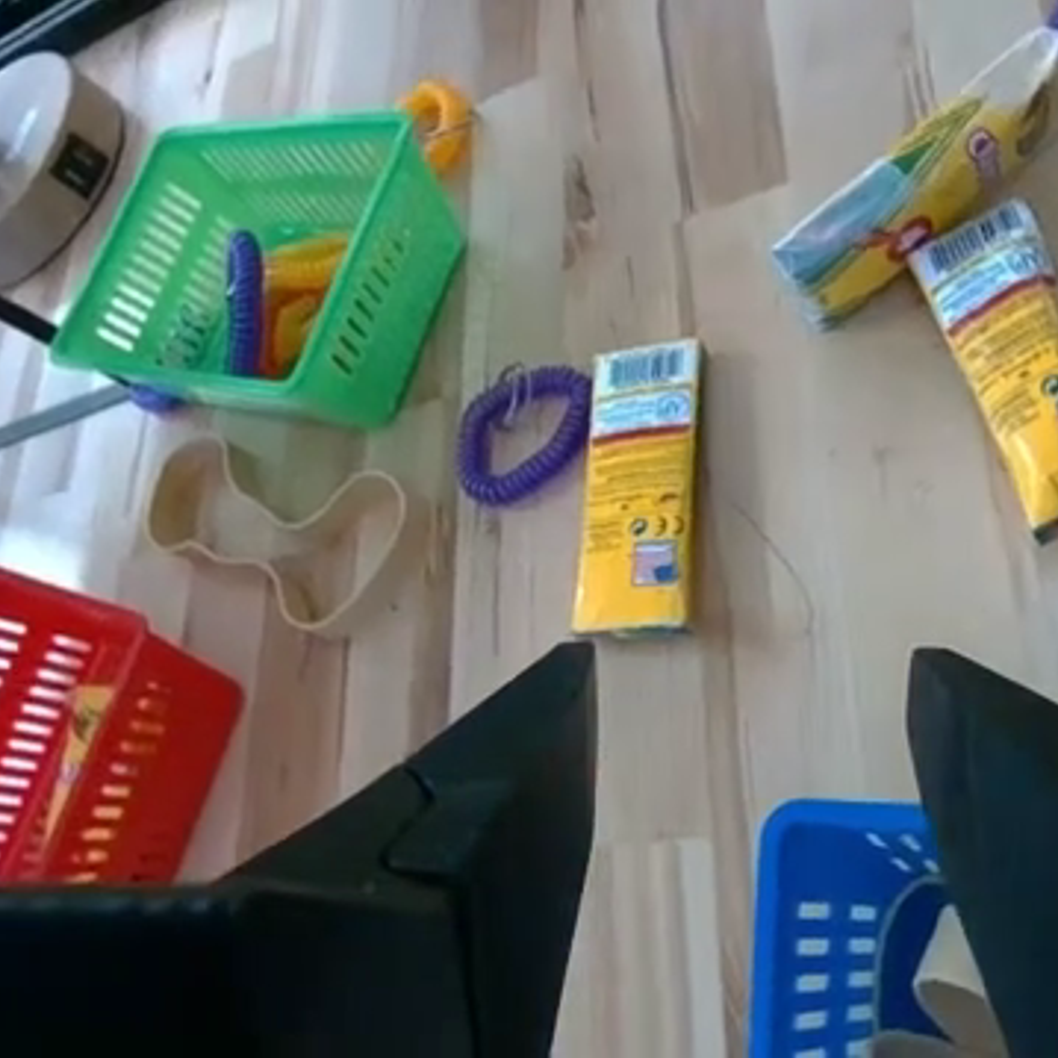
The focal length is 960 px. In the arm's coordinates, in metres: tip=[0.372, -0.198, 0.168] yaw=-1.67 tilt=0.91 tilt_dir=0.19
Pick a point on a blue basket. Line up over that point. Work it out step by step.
Blue basket: pixel (820, 941)
Spot straight below the gripper: (887, 858)
Offset right in the image ≈ -0.017 m
Offset up in the image ≈ -0.014 m
Image right, in the arm's axes = (cos(yaw), sin(yaw)) = (cos(-1.67), sin(-1.67)) = (-0.099, -0.995)
Image up, in the arm's axes = (-sin(yaw), cos(yaw)) = (0.995, -0.099)
Move = offset right × image right + offset up × image up = -0.017 × (-0.099, -0.995) + (-0.014) × (0.995, -0.099) = (-0.012, 0.018) m
Goal = tip + move = (0.372, -0.198) + (-0.012, 0.018) = (0.360, -0.180) m
Distance to move = √((-0.012)² + 0.018²) = 0.022 m
Lined up before the move (within 0.02 m)? 0.022 ≥ 0.02, so no
